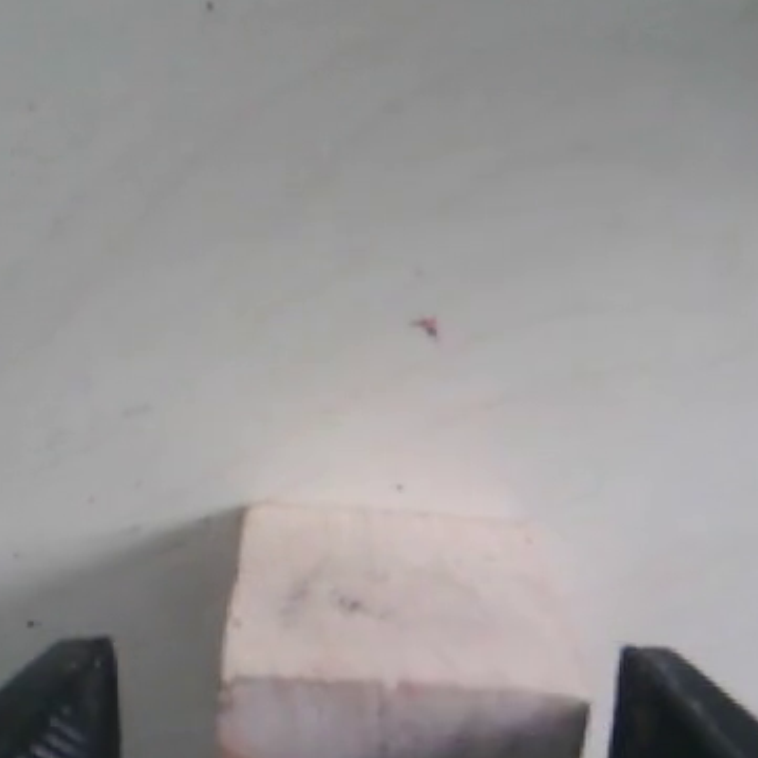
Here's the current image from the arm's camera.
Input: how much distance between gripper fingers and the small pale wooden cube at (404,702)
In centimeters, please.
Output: Approx. 1.6 centimeters.
